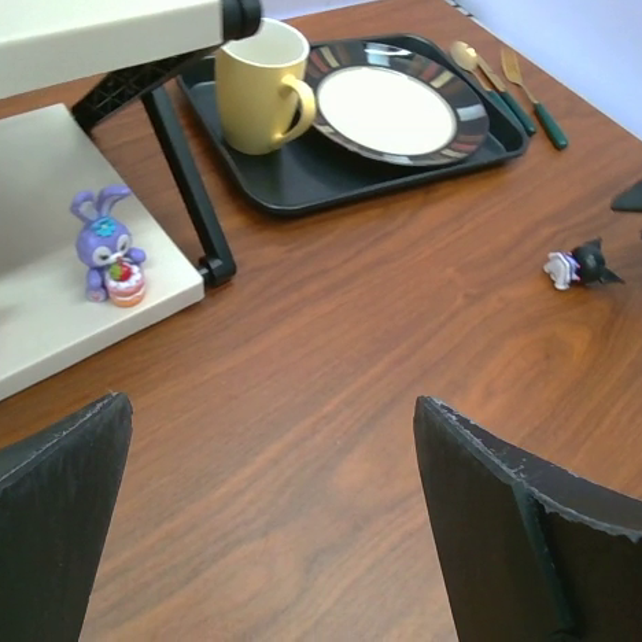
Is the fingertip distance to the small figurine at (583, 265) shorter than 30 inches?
Yes.
